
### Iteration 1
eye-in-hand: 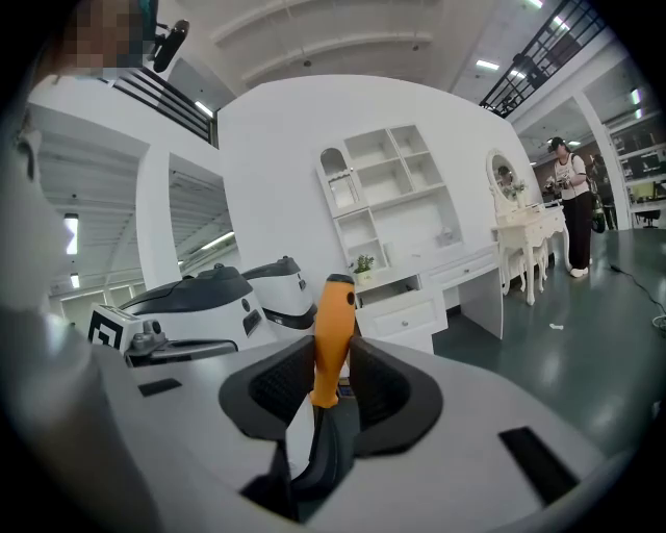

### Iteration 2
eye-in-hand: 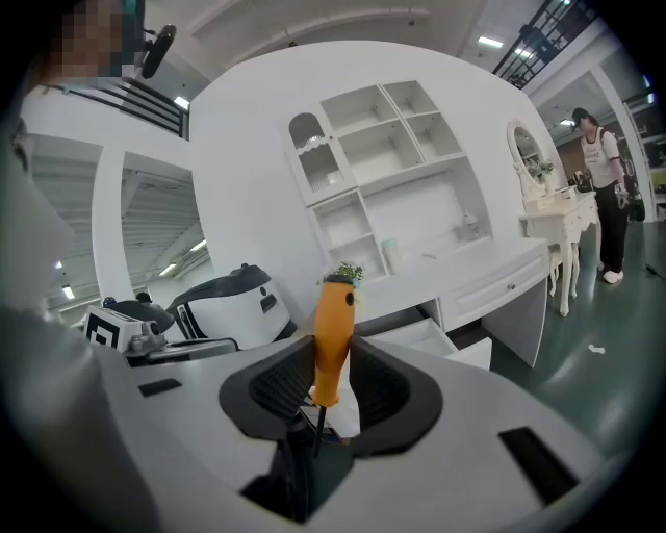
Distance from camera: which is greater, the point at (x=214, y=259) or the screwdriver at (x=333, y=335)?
point at (x=214, y=259)

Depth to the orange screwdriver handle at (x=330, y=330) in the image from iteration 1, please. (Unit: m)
0.10

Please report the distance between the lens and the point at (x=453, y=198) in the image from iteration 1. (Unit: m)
1.07

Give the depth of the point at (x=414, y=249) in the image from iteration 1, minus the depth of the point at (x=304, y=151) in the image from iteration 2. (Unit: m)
0.61

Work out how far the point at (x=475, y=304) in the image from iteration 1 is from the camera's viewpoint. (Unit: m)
1.13

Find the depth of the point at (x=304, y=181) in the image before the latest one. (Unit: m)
1.45

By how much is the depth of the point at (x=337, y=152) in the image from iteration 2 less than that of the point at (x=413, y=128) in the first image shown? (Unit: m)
0.33

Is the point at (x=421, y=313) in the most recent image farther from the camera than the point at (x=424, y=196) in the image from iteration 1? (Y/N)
N

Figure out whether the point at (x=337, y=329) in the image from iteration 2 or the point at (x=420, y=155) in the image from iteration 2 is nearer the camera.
point at (x=337, y=329) in the image from iteration 2

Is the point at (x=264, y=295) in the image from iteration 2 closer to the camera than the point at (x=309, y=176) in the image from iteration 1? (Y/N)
Y

